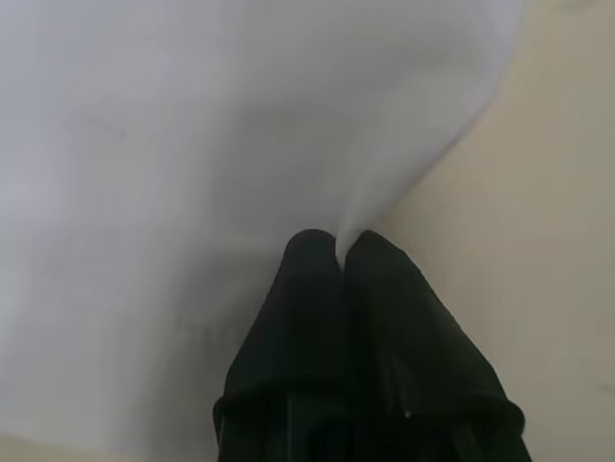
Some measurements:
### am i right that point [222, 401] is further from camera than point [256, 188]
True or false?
false

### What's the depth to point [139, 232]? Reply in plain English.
Close to 10.1 centimeters.

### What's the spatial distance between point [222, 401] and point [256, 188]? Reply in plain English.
About 4.0 centimeters.

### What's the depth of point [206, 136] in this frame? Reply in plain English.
Around 10.0 centimeters.

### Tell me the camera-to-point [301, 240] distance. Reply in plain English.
About 9.4 centimeters.

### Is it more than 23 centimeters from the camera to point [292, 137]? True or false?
false

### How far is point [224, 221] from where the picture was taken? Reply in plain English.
Roughly 9.9 centimeters.

